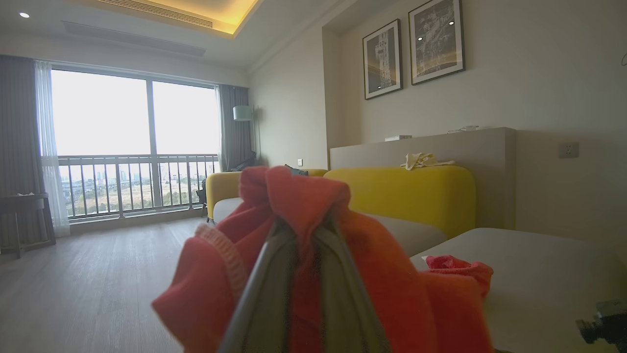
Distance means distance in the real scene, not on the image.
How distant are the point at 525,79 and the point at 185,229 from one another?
10.608ft

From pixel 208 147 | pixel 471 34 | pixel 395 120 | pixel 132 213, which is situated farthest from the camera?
pixel 208 147

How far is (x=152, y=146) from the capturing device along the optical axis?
3.172m

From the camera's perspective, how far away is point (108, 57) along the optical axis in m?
2.700

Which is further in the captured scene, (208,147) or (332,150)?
(208,147)

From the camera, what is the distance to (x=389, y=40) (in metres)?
2.115

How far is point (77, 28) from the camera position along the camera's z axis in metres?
2.396

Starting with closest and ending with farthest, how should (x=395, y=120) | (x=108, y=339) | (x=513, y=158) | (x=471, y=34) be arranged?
1. (x=108, y=339)
2. (x=513, y=158)
3. (x=471, y=34)
4. (x=395, y=120)

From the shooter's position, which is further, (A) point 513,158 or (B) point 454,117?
(B) point 454,117

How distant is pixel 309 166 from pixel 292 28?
1593 mm

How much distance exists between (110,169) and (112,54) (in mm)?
1380

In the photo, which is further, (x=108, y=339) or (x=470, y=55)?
(x=470, y=55)

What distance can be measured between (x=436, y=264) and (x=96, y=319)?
1.524m

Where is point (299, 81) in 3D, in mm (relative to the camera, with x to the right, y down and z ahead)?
(-140, -1009, 2738)

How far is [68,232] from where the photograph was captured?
2539 mm

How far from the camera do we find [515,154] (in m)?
1.405

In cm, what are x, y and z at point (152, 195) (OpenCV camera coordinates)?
(-212.4, 34.7, 315.5)

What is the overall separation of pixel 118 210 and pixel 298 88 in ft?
8.839

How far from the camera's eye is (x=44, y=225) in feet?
7.231

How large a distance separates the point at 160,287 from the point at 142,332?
1.407 feet

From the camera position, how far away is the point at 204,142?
139.52 inches

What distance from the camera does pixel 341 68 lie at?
2.548m

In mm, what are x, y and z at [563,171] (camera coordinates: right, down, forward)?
(1396, 8, 1264)
